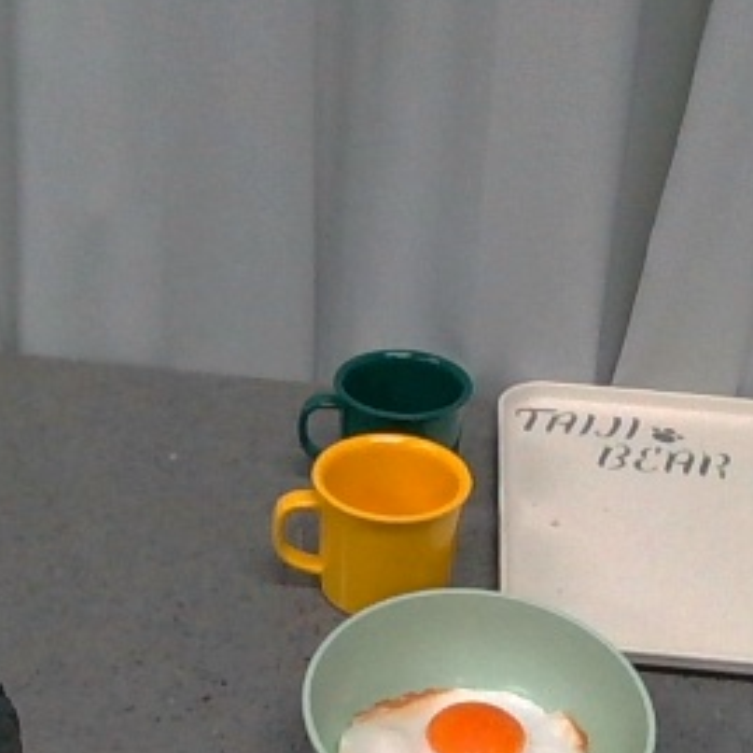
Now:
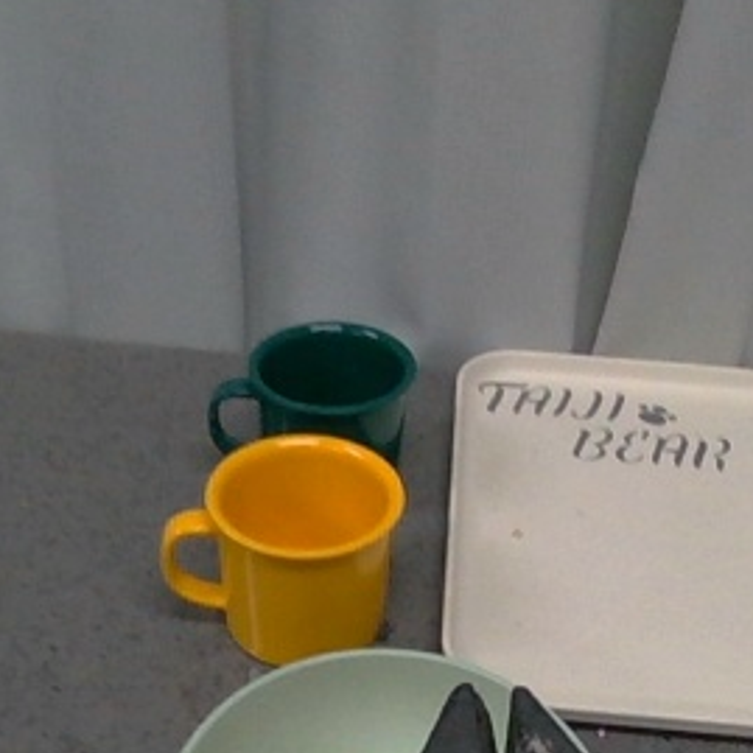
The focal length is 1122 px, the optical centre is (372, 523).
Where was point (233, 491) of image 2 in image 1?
[334, 472]
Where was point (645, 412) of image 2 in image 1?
[657, 433]
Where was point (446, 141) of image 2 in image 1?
[492, 204]
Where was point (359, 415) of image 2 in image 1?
[426, 421]
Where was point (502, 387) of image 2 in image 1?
[536, 412]
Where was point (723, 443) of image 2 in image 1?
[724, 457]
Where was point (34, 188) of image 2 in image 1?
[143, 241]
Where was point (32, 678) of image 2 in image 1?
[165, 626]
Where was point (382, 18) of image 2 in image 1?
[441, 104]
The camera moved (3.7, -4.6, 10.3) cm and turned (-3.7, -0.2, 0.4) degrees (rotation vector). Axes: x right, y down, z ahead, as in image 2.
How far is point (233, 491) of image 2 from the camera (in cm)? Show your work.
In image 1: (334, 472)
Lens distortion: small
Corrected for the turn = (334, 472) rotated by (3.7, 0.2, -0.4) degrees = (337, 399)
Disparity in x = 337 - 233 = 104 px
Pixels from centre = 337 - 372 = -35 px
Depth = (focal length · move right - pixels from centre · move ahead) / disparity = (1122 · 3.7 - (-35) · 10.3) / 104 = (4151.4 - (-360.5)) / 104 = 4511.9 / 104 = 43.4 cm
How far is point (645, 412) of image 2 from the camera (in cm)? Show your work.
In image 1: (657, 433)
Lens distortion: small
Corrected for the turn = (657, 433) rotated by (3.7, 0.2, -0.4) degrees = (662, 357)
Disparity in y = 357 - 412 = -55 px
Pixels from centre = 357 - 523 = -166 px
Depth = (focal length · move down - pixels from centre · move ahead) / disparity = (1122 · (-4.6) - (-166) · 10.3) / (-55) = (-5161.2 - (-1709.8)) / (-55) = -3451.4 / (-55) = 62.8 cm
